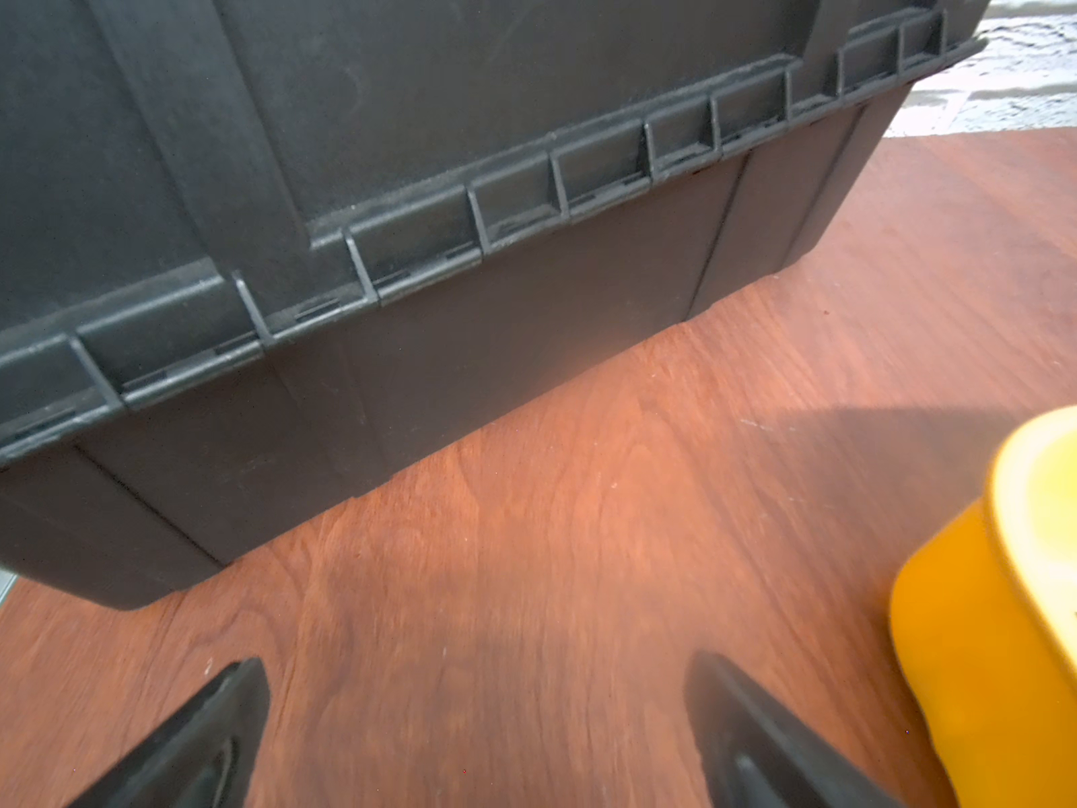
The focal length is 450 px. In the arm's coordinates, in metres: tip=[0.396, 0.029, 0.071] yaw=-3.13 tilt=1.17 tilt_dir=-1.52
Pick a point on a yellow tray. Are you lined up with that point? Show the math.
Yellow tray: at (1012, 627)
Where the gripper would land if lowered vertically: (499, 720)
Error right in the picture ≈ 0.115 m
Error up in the picture ≈ 0.008 m
Picture right, in the arm's axes = (cos(yaw), sin(yaw)) = (cos(-3.13), sin(-3.13)) = (-1.000, -0.012)
Picture up, in the arm's axes = (-sin(yaw), cos(yaw)) = (0.012, -1.000)
Move = error right × picture right + error up × picture up = 0.115 × (-1.000, -0.012) + 0.008 × (0.012, -1.000) = (-0.115, -0.009) m
Target = tip + move = (0.396, 0.029) + (-0.115, -0.009) = (0.281, 0.020) m
Distance to move = √((-0.115)² + (-0.009)²) = 0.115 m
Lined up (within 0.02 m)? 0.115 ≥ 0.02, so no
